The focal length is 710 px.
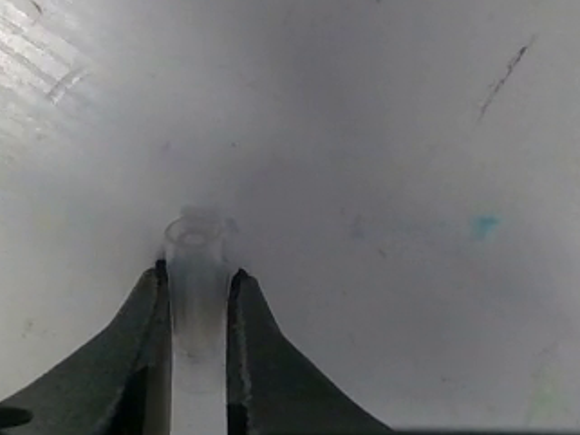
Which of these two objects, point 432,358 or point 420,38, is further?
point 432,358

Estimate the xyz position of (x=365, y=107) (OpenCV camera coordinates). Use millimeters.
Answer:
(14, -21, 138)

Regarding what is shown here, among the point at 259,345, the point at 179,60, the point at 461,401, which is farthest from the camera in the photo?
the point at 461,401

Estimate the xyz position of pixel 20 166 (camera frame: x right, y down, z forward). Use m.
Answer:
(-0.053, -0.010, 0.134)

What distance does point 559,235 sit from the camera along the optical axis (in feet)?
0.517

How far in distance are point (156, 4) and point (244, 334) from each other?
60 mm

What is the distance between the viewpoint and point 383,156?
0.470 feet

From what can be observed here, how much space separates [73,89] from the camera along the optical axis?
128 mm

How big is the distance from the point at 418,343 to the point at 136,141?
8.1cm

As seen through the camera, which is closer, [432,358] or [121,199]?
[121,199]

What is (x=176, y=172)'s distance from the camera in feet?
0.456

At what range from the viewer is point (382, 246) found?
6.03 inches

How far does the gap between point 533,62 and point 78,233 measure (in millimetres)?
96

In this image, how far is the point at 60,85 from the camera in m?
0.128

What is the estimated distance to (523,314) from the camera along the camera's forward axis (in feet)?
0.548

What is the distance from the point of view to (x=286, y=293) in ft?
0.512

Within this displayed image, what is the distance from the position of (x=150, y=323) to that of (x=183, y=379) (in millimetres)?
58

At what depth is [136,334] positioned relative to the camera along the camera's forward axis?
10.4 cm

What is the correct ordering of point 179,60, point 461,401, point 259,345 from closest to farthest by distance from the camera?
point 259,345, point 179,60, point 461,401

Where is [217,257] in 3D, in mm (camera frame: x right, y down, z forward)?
(-15, 8, 149)

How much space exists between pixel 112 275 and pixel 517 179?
0.285 ft
